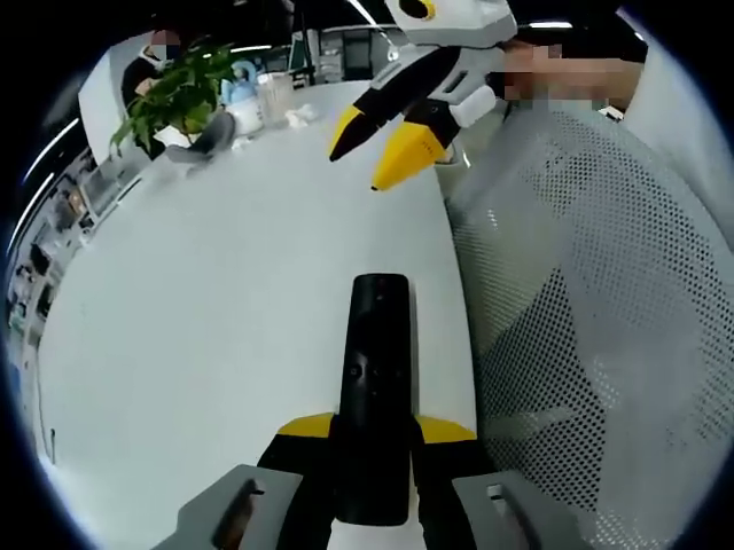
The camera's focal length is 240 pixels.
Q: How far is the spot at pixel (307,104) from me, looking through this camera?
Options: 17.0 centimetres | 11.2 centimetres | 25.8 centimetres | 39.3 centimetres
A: 39.3 centimetres
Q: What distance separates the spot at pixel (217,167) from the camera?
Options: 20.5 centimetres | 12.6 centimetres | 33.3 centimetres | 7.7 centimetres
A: 33.3 centimetres
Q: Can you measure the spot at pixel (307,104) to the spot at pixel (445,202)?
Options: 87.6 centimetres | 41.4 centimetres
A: 41.4 centimetres
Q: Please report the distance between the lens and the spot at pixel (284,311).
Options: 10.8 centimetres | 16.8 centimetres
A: 16.8 centimetres
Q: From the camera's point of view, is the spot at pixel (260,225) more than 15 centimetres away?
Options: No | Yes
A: Yes
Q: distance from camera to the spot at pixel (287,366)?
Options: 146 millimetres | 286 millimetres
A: 146 millimetres
